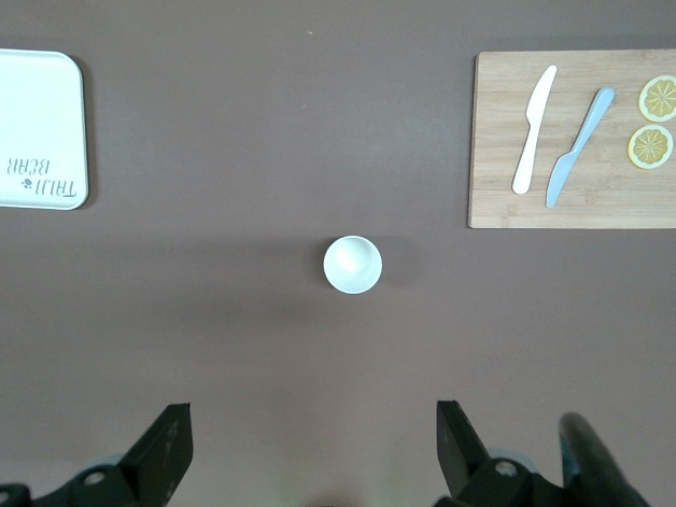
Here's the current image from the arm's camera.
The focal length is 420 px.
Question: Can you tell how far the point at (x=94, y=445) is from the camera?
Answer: 0.698 m

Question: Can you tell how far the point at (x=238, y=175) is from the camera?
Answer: 0.610 m

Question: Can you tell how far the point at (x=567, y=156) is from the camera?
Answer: 0.571 m

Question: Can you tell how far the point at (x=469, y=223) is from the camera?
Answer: 0.599 m

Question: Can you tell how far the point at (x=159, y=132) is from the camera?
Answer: 0.604 m

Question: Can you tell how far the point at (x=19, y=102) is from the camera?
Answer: 0.599 m

